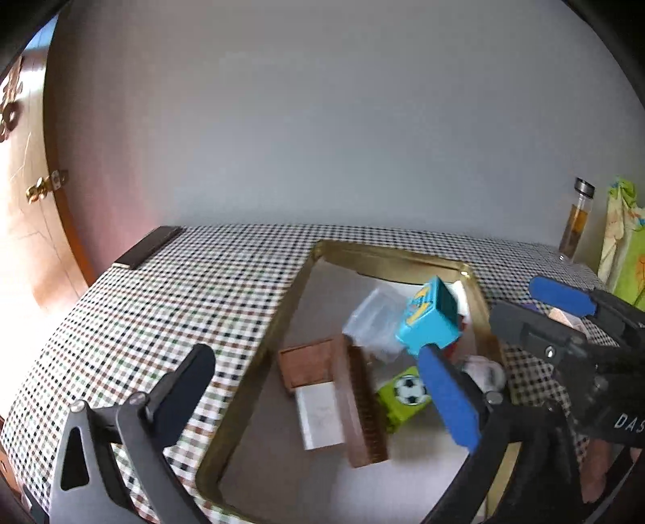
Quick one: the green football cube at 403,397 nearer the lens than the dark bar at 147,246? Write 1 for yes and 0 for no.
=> 1
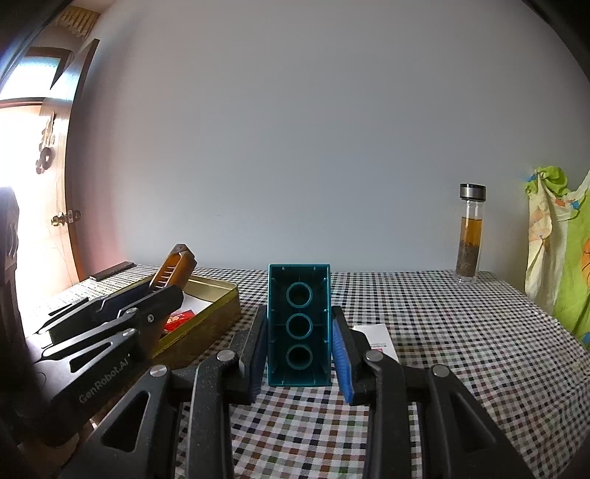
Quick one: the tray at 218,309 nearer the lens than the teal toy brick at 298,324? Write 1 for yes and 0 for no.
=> 0
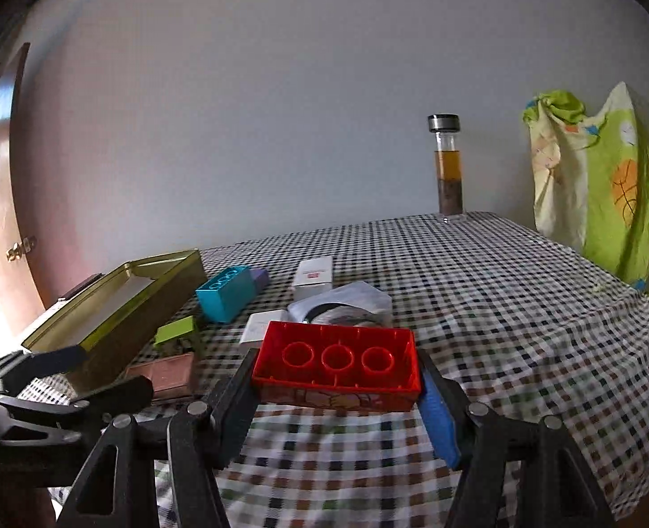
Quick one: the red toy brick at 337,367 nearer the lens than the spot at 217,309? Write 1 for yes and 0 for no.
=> 1
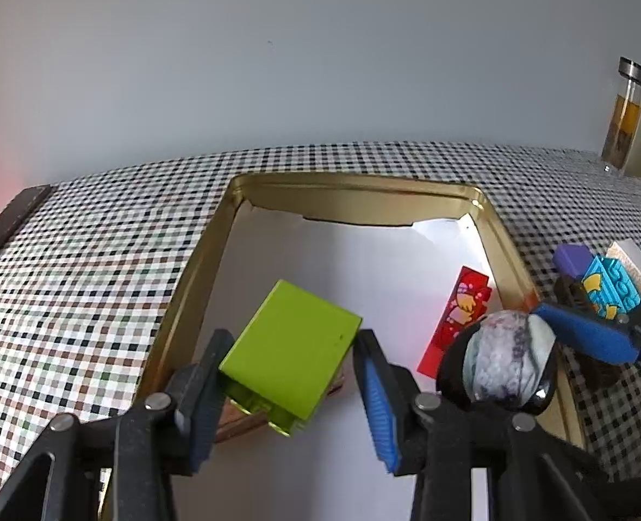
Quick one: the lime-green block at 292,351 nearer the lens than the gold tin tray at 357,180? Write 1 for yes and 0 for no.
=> 1
